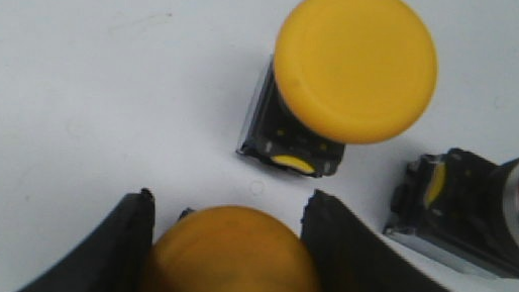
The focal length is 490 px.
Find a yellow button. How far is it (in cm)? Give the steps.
Pixel: (355, 64)
Edge pixels: (274, 64), (436, 64)
Size in the image = 436 - 274 = 162 px
Physical size ≈ 3.8 cm
Depth = focal length * physical size / size in the image = 490 * 3.8 / 162 = 11.5 cm
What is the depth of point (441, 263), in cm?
18.4
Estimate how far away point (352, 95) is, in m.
0.112
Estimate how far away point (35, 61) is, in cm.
18.3
